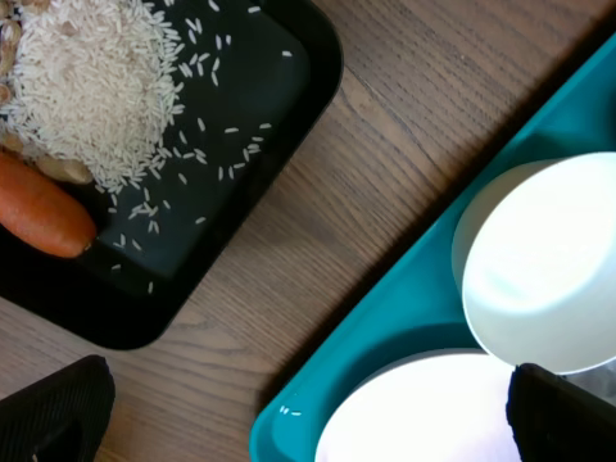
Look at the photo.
When listing objects in order starting from the image's right edge, does the carrot come before or after the gripper?
after
Which way should I slide the crop box to centre the teal tray at <406, 320>, right or left?
right
